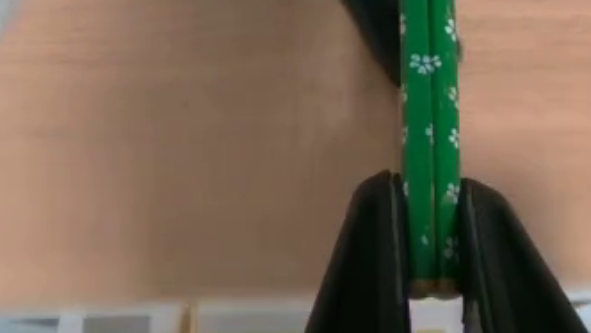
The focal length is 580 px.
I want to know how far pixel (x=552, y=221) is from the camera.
The z-distance from the camera to pixel (x=552, y=221) is 17.1 centimetres.

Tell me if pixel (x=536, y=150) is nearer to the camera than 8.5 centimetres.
No

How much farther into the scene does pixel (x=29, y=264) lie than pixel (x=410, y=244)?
Behind pixel (x=410, y=244), at a greater camera distance, sits pixel (x=29, y=264), by 6.9 centimetres.

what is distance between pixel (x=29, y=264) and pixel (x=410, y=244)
Measured point to point, pixel (x=29, y=264) and pixel (x=410, y=244) are 12.1 centimetres apart.

